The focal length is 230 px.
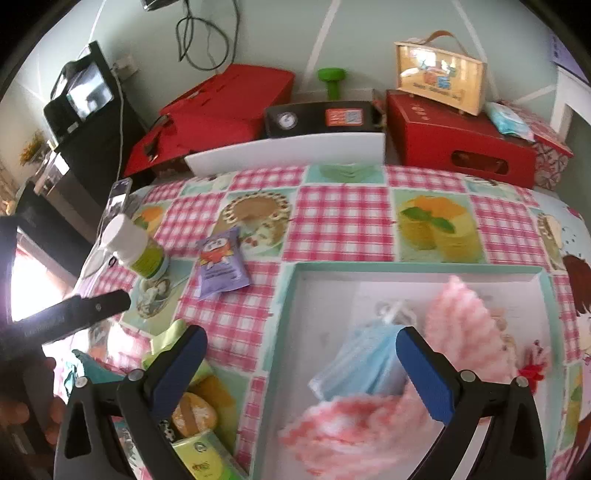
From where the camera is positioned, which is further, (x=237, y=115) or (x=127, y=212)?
(x=127, y=212)

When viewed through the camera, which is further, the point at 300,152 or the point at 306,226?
the point at 300,152

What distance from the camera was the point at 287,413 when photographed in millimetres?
163

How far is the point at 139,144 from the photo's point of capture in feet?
1.639

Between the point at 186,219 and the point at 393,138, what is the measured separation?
438 mm

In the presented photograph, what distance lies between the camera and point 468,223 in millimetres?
225

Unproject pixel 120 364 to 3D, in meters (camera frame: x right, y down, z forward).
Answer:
(-0.249, 0.146, 0.218)

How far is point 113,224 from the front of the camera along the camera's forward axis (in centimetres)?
21.7

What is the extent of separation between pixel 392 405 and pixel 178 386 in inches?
4.94

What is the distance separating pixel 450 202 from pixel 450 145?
0.162 meters

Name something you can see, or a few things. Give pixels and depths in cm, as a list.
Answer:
- tray [284, 314]: 19.3 cm
- pink cloth [458, 314]: 16.4 cm

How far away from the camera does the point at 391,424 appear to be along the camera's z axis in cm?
10.4

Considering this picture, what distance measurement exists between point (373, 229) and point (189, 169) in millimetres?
590

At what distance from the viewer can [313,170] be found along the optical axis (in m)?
0.325

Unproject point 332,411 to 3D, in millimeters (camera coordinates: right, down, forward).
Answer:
(22, 102, 127)

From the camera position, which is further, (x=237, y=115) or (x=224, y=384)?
(x=237, y=115)

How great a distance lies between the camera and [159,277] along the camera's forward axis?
0.282m

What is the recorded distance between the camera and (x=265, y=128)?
0.364m
